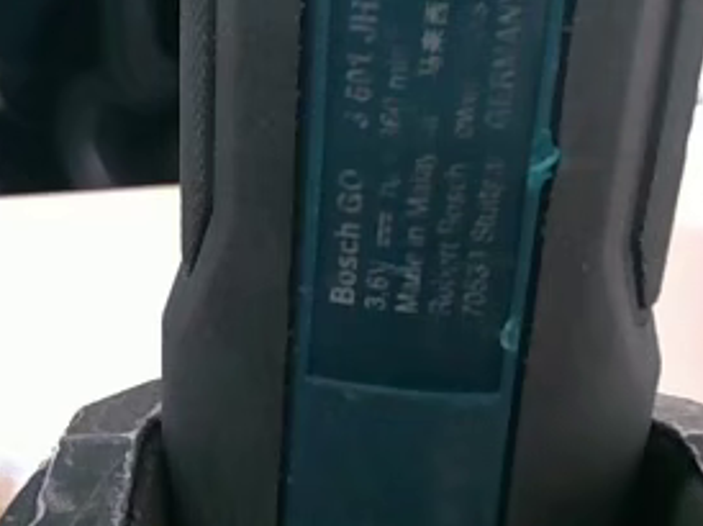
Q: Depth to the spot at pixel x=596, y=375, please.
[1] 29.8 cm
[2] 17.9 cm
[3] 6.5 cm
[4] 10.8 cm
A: [3]
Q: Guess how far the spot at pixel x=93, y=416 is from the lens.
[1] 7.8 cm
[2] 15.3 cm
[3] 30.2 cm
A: [1]
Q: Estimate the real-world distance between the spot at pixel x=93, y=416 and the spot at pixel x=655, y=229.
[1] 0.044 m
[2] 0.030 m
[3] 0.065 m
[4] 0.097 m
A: [1]
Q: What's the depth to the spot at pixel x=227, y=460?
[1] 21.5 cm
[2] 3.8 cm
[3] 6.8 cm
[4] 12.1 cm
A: [3]
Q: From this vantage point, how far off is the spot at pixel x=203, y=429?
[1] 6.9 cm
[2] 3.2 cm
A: [1]
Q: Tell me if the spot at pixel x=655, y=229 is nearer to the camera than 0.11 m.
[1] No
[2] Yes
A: [2]
